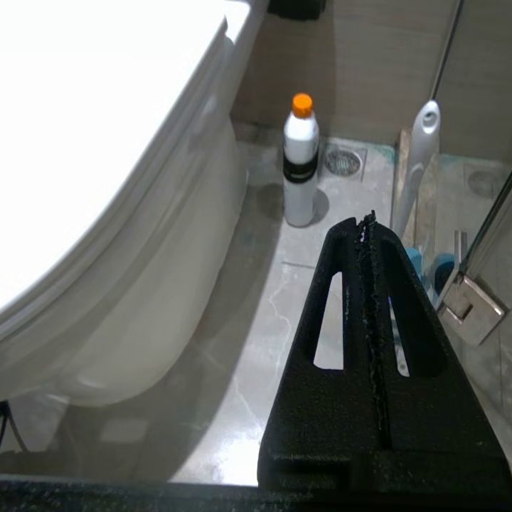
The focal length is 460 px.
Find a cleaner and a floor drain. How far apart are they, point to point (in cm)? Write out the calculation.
Cleaner: pixel (302, 130), depth ≈ 70.2 cm
Floor drain: pixel (343, 162), depth ≈ 94.6 cm
Gap across the image ≈ 7.9 cm
Depth gap = 94.6 − 70.2 = 24.4 cm
Total distance = √(gap across the image² + depth gap²) = √(7.9² + 24.4²) = 25.6 cm
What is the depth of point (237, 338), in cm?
74.2
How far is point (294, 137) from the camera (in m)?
0.708
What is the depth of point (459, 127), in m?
0.883
